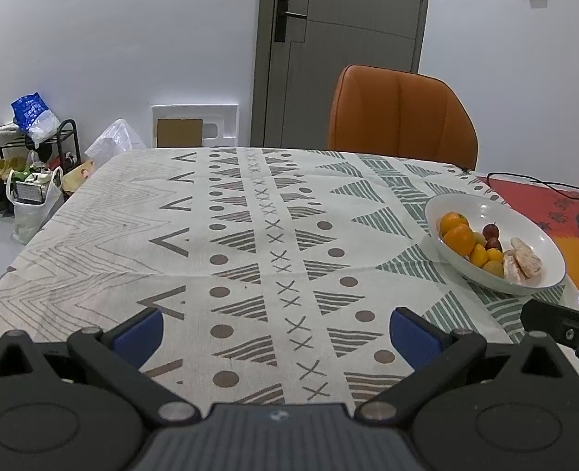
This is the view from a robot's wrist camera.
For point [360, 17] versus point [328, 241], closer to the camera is point [328, 241].
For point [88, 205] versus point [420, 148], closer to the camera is point [88, 205].
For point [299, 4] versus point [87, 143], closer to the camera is point [299, 4].
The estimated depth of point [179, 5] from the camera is 136 cm.
